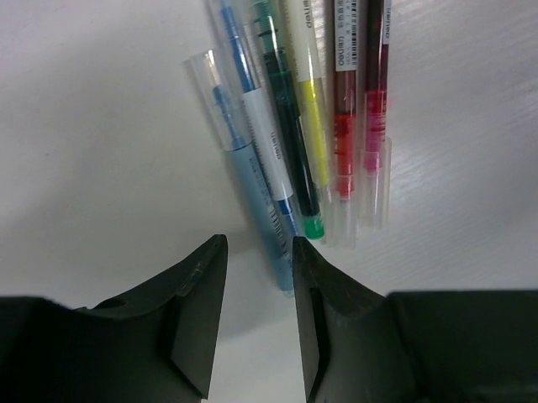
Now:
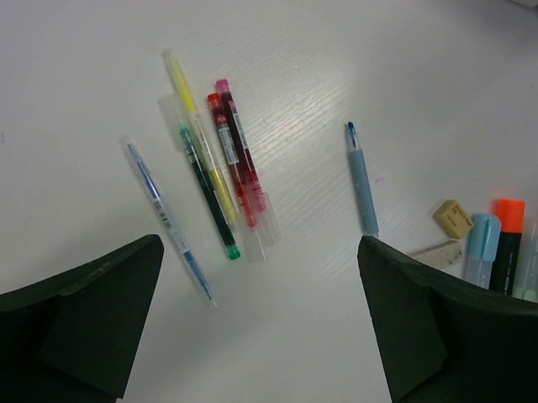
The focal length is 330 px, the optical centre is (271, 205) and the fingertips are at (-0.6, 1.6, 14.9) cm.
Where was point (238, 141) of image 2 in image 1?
[375, 23]
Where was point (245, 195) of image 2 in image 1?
[351, 136]
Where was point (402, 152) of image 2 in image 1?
out of view
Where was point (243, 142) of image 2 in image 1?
[384, 28]
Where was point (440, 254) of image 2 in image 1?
out of view
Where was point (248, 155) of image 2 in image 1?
[384, 59]
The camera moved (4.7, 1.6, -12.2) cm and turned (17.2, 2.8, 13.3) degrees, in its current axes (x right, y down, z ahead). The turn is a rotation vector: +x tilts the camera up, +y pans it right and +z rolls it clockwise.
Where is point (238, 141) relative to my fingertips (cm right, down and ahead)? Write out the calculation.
Same point in image 1: (375, 23)
Lens distortion: small
Without the rotation = (375, 23) rotated by (-17.2, -2.8, -13.3) degrees = (319, 123)
Shift in x = 319 − 238 = 81 px
Pixels from centre = 319 − 271 = 48 px
Depth = (focal length × move right − pixels from centre × move ahead) / shift = (330 × 4.7 − 48 × (-12.2)) / 81 = (1551 − (-585.6)) / 81 = 2136.6 / 81 = 26.4 cm
Right of the camera = (x − centre x) × depth / focal length = (238 − 271) × 26.4 / 330 = -2.6 cm
Down from the camera = (y − centre y) × depth / focal length = (141 − 205) × 26.4 / 330 = -5.1 cm
From the fingertips = (right, down, depth) − fingertips = (-2.6, -5.1, 26.4) − (-0.6, 1.6, 14.9) = (-2.0, -6.7, 11.5) cm
Between the fingers? no
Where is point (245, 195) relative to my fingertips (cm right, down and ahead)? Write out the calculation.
Same point in image 1: (351, 136)
Lens distortion: small
Without the rotation = (351, 136) rotated by (-17.2, -2.8, -13.3) degrees = (326, 221)
Shift in x = 326 − 245 = 81 px
Pixels from centre = 326 − 271 = 55 px
Depth = (focal length × move right − pixels from centre × move ahead) / shift = (330 × 4.7 − 55 × (-12.2)) / 81 = (1551 − (-671)) / 81 = 2222 / 81 = 27.4 cm
Right of the camera = (x − centre x) × depth / focal length = (245 − 271) × 27.4 / 330 = -2.2 cm
Down from the camera = (y − centre y) × depth / focal length = (195 − 205) × 27.4 / 330 = -0.8 cm
From the fingertips = (right, down, depth) − fingertips = (-2.2, -0.8, 27.4) − (-0.6, 1.6, 14.9) = (-1.6, -2.4, 12.5) cm
Between the fingers? no
